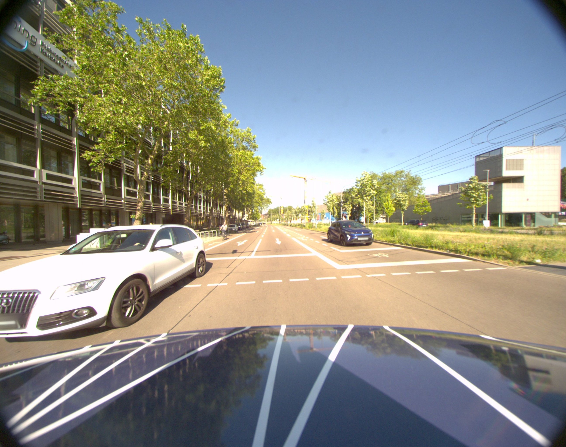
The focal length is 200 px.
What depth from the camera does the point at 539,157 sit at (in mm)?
32817

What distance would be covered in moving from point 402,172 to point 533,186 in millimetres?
46047

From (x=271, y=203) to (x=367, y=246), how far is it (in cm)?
6728

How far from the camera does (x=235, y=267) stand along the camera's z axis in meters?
7.86

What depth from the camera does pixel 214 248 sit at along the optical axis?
47.6ft

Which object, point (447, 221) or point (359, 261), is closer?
point (359, 261)

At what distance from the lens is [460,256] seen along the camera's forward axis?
7865 mm

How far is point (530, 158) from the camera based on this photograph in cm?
3281

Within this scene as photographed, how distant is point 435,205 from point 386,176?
118 feet

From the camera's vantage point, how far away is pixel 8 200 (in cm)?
1218

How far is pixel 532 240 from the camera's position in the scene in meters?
11.2

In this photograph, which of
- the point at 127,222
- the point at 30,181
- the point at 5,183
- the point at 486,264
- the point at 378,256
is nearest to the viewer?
the point at 486,264

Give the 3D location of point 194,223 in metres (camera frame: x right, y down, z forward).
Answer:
(-19.44, -0.42, 43.00)

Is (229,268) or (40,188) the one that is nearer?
(229,268)

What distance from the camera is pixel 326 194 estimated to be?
29.1 meters

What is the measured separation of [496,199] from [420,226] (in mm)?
21019

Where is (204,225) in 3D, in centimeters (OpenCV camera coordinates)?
(-2017, -18, 5022)

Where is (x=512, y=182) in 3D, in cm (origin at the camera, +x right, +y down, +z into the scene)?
(3958, -752, 3450)

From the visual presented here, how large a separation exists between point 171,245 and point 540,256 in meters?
11.7

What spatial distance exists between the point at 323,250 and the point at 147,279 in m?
9.12

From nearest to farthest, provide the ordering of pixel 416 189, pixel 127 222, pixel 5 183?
pixel 5 183, pixel 127 222, pixel 416 189

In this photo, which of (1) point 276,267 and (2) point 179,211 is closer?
(1) point 276,267

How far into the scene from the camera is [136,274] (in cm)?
338
